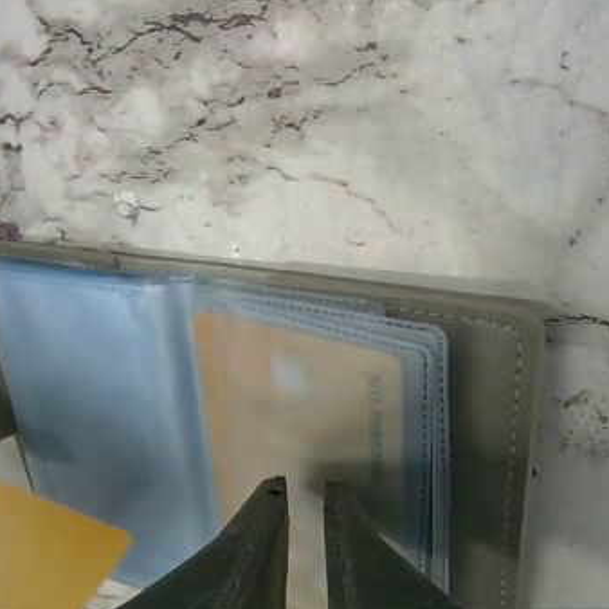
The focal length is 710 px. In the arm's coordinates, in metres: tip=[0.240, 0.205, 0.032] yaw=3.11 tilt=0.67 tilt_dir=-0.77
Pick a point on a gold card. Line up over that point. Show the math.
Gold card: pixel (305, 408)
Where the gripper would land: (334, 472)
Error right in the picture: about -0.007 m
Error up in the picture: about 0.015 m
Picture right, in the arm's axes = (cos(yaw), sin(yaw)) = (cos(3.11), sin(3.11)) = (-1.000, 0.032)
Picture up, in the arm's axes = (-sin(yaw), cos(yaw)) = (-0.032, -1.000)
Move = error right * picture right + error up * picture up = -0.007 * (-1.000, 0.032) + 0.015 * (-0.032, -1.000) = (0.007, -0.015) m
Target = tip + move = (0.240, 0.205) + (0.007, -0.015) = (0.247, 0.190) m
Length of the move = sqrt(0.007^2 + (-0.015)^2) = 0.017 m
Lined up already (within 0.02 m)? 0.017 < 0.02, so yes
